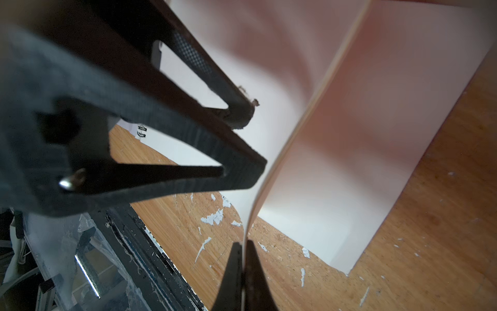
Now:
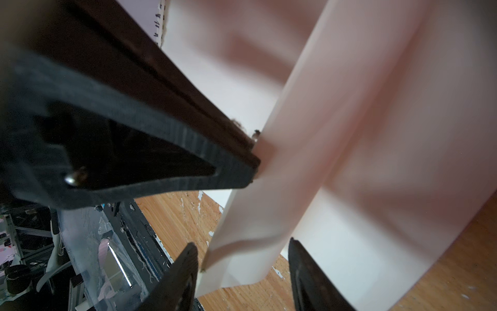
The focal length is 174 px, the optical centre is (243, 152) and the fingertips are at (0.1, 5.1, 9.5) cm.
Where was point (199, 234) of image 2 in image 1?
[191, 221]
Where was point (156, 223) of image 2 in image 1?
[146, 215]
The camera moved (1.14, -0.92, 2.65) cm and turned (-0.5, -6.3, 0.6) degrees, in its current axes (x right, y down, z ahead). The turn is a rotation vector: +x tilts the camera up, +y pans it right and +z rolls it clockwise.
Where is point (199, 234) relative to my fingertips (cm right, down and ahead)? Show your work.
In image 1: (191, 221)
Lens distortion: small
Corrected for the turn = (191, 221) rotated by (0.5, 6.3, -0.6) degrees = (212, 218)
Shift in y = 218 - 234 = -16 px
Pixels from centre = 218 - 152 = 66 px
Depth = (focal length * move down - pixels from centre * move ahead) / shift = (174 * (-0.92) - 66 * 2.65) / (-16) = (-160.08 - 174.9) / (-16) = -334.98 / (-16) = 20.9 cm
Right of the camera ~ -5.3 cm
Down from the camera ~ 9.2 cm
From the fingertips = (right, down, depth) - fingertips = (-5.3, 9.2, 20.9) - (0.1, 5.1, 9.5) = (-5.4, 4.1, 11.4) cm
Between the fingers? no
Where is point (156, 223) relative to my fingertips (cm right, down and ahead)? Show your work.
In image 1: (146, 215)
Lens distortion: small
Corrected for the turn = (146, 215) rotated by (0.5, 6.3, -0.6) degrees = (171, 211)
Shift in x = 171 - 156 = 15 px
Pixels from centre = 171 - 243 = -72 px
Depth = (focal length * move right - pixels from centre * move ahead) / shift = (174 * 1.14 - (-72) * 2.65) / 15 = (198.36 - (-190.8)) / 15 = 389.16 / 15 = 25.9 cm
Right of the camera ~ -13.0 cm
Down from the camera ~ 9.9 cm
From the fingertips = (right, down, depth) - fingertips = (-13.0, 9.9, 25.9) - (0.1, 5.1, 9.5) = (-13.1, 4.8, 16.4) cm
Between the fingers? no
